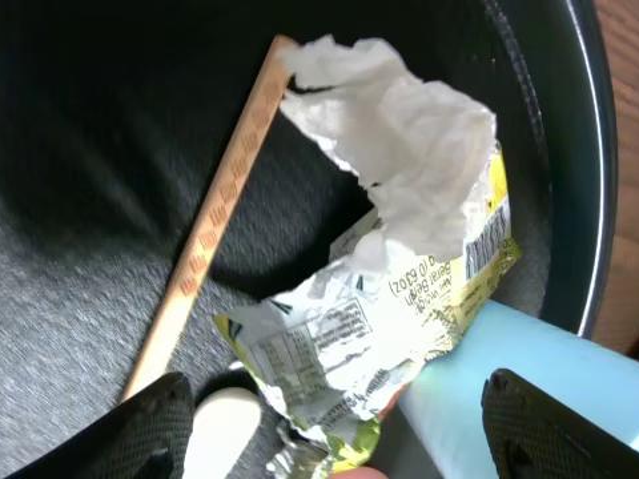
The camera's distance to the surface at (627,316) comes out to 0.258 meters.
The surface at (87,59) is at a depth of 0.099 meters.
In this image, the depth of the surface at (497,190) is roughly 0.133 meters.
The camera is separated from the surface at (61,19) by 0.095 meters.
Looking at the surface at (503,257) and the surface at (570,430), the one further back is the surface at (503,257).
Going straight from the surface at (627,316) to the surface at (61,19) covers 0.311 meters.
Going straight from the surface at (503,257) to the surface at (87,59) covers 0.139 meters.
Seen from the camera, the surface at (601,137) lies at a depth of 0.158 meters.
